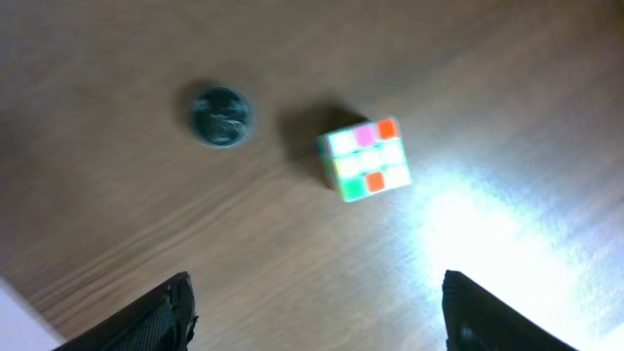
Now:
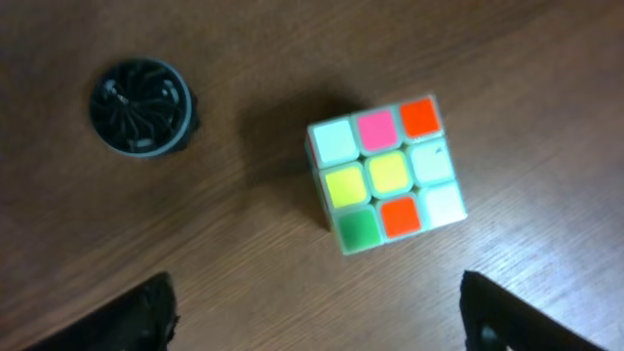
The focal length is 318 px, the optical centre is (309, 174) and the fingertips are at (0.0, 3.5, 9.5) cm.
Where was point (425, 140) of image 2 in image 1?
[390, 141]
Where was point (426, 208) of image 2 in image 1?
[389, 177]
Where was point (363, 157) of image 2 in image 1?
[357, 151]
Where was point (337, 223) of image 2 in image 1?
[343, 185]
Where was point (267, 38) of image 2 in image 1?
[293, 69]
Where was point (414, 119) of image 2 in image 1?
[384, 130]
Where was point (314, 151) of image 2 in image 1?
[329, 147]
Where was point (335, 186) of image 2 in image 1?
[343, 166]
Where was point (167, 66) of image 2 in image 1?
[237, 93]
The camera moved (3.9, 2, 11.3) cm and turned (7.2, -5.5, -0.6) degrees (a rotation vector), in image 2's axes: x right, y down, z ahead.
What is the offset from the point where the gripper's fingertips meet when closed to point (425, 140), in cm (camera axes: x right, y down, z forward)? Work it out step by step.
Same point in image 1: (390, 141)
Lens distortion: small
Without the rotation = (390, 141) rotated by (-7.2, 5.5, 0.6) degrees = (423, 182)
Disparity in y = 182 - 140 = 42 px
Pixels from centre = 182 - 174 = 8 px
Depth = (focal length * move down - pixels from centre * move ahead) / disparity = (318 * 2 - 8 * 11.3) / 42 = (636 - 90.4) / 42 = 545.6 / 42 = 13.0 cm
Right of the camera = (x - centre x) * depth / focal length = (425 - 309) * 13.0 / 318 = 4.7 cm
Down from the camera = (y - centre y) * depth / focal length = (140 - 174) * 13.0 / 318 = -1.4 cm
Offset = (right, down, depth) - fingertips = (4.7, -1.4, 13.0) - (0.0, 3.5, 9.5) = (4.7, -4.9, 3.5) cm
Between the fingers? no
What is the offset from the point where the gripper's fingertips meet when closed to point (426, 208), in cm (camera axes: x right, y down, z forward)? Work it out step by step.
Same point in image 1: (389, 177)
Lens distortion: small, but the parallax is too slight for a reliable depth
Depth by eye ≈ 13.1 cm
Right of the camera = (x - centre x) * depth / focal length = (426 - 309) * 13.1 / 318 = 4.8 cm
Down from the camera = (y - centre y) * depth / focal length = (208 - 174) * 13.1 / 318 = 1.4 cm
Offset = (right, down, depth) - fingertips = (4.8, 1.4, 13.1) - (0.0, 3.5, 9.5) = (4.8, -2.1, 3.6) cm
Between the fingers? no
